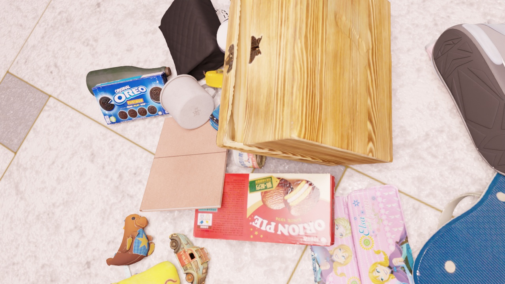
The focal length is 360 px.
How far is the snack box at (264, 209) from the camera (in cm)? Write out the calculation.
Opposite edges: (195, 210), (333, 209)
True size ≈ 23.6 cm
Apparent size = √((333 - 195)² + (210 - 209)²) = 138 px
Distance from the camera = focal length · true size / apparent size = 360 · 23.6 / 138 = 61.6 cm
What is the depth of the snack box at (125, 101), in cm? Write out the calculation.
Opposite edges: (93, 95), (167, 81)
True size ≈ 15.0 cm
Apparent size = √((167 - 93)² + (95 - 81)²) = 75 px
Distance from the camera = focal length · true size / apparent size = 360 · 15.0 / 75 = 72.0 cm
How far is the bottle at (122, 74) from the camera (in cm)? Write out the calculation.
Opposite edges: (87, 88), (169, 67)
True size ≈ 17.5 cm
Apparent size = √((169 - 87)² + (88 - 67)²) = 85 px
Distance from the camera = focal length · true size / apparent size = 360 · 17.5 / 85 = 74.1 cm
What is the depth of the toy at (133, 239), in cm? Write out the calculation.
Opposite edges: (144, 216), (121, 265)
True size ≈ 10.2 cm
Apparent size = √((144 - 121)² + (265 - 216)²) = 54 px
Distance from the camera = focal length · true size / apparent size = 360 · 10.2 / 54 = 68.0 cm
